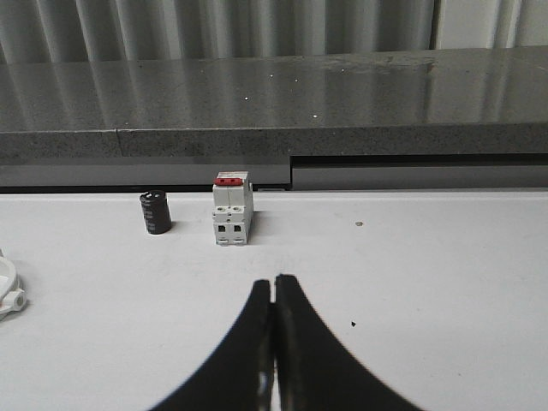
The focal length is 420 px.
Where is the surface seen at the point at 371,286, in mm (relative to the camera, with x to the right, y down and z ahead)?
(95, 86, 401)

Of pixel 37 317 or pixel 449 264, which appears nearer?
pixel 37 317

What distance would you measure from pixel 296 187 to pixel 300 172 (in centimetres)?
2.5

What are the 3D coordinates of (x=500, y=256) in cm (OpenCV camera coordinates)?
(23.4, 6.2, 43.5)

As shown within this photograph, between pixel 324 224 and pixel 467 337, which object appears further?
pixel 324 224

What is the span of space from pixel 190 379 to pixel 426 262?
40.3cm

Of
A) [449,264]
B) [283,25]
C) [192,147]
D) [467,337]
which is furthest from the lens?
[283,25]

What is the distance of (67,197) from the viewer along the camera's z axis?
613 millimetres

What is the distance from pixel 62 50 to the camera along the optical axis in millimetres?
1118

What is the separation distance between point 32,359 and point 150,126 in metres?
0.318

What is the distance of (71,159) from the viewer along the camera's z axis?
22.96 inches

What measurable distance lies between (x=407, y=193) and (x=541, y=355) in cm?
27.8

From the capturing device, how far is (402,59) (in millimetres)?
940

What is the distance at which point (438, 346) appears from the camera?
33.4 centimetres

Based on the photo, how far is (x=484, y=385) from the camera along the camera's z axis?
0.985ft

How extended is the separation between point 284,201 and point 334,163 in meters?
0.087

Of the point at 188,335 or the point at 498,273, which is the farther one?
the point at 498,273

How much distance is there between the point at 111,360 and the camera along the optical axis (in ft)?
1.114

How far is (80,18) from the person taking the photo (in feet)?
3.524

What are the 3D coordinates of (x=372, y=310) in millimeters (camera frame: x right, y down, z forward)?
(89, 101, 373)

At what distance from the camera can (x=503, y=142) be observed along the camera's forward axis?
51.9 cm

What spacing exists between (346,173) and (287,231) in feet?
0.452

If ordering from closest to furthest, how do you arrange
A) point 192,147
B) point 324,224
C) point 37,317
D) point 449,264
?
point 37,317, point 449,264, point 324,224, point 192,147
